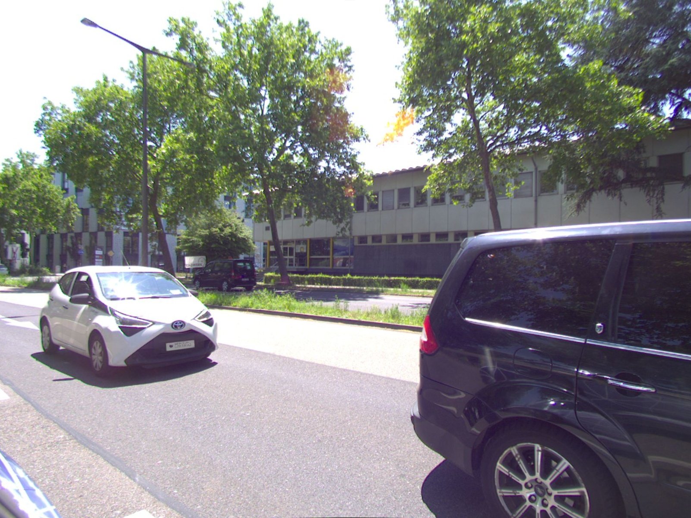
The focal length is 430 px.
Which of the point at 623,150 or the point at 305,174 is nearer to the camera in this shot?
the point at 623,150

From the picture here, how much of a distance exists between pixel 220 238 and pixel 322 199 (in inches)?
1064

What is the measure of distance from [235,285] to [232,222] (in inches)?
1062

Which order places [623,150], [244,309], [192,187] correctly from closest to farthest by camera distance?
[244,309]
[623,150]
[192,187]

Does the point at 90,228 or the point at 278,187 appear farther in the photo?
the point at 90,228

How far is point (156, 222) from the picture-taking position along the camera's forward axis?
35.1m

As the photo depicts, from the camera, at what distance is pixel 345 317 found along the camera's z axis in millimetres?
11688

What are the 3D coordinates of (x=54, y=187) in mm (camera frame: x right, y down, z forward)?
(-42653, -10168, 63830)

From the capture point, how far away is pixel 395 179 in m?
33.5

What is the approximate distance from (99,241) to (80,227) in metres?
5.70

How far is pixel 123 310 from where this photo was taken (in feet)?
20.3

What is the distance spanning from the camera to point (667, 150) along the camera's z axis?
2210 cm

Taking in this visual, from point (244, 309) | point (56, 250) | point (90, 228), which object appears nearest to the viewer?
point (244, 309)

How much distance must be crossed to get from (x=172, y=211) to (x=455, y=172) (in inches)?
991

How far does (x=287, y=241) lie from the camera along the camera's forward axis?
4152 cm

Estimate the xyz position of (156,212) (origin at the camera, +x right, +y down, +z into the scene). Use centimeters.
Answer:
(-1526, -368, 3500)

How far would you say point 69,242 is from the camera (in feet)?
237

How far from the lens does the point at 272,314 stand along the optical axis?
12774 millimetres

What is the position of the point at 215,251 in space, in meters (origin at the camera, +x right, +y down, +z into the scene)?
(-14.46, -0.77, 48.33)

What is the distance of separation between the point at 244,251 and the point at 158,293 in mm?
45322

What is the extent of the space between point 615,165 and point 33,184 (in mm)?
61391

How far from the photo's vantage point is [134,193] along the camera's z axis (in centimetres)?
4076

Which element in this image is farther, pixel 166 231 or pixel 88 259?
pixel 88 259
